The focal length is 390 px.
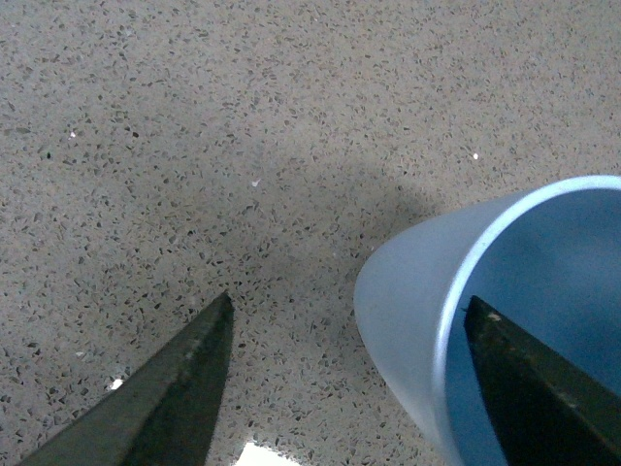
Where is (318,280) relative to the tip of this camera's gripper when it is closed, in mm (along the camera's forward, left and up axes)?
(74, 5, 3)

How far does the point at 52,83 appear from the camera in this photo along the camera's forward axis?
0.162 metres

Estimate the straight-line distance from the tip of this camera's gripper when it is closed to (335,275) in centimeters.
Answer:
7.7

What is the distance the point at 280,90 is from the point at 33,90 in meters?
0.106

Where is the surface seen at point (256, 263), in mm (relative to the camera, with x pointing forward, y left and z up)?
(170, 23, -11)

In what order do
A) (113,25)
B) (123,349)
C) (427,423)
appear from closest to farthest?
(427,423) < (123,349) < (113,25)

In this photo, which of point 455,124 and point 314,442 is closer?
point 314,442

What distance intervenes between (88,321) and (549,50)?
0.998 ft

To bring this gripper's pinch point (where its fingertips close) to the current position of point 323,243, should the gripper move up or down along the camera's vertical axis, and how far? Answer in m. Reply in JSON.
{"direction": "up", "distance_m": 0.019}

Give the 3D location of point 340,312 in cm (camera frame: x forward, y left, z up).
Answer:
(17.6, -1.4, -3.3)

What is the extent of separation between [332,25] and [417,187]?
0.099 meters

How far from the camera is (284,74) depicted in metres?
0.192

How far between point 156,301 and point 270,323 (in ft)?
0.155

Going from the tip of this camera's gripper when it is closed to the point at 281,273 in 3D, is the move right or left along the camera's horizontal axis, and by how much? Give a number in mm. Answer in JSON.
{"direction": "left", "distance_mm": 21}

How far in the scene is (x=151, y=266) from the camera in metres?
0.158

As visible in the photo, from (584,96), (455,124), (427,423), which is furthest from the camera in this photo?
(584,96)

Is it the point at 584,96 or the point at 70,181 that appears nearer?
the point at 70,181

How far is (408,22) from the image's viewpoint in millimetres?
222

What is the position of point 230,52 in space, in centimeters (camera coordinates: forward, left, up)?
(18.7, 3.9, 9.0)

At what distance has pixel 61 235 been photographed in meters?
0.151

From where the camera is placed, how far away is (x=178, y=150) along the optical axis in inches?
6.69

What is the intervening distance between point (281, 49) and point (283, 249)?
10.3 cm

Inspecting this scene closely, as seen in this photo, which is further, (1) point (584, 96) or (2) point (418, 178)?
(1) point (584, 96)

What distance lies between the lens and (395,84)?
0.688ft

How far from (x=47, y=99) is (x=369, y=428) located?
197mm

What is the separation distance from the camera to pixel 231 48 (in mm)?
188

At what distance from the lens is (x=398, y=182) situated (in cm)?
19.8
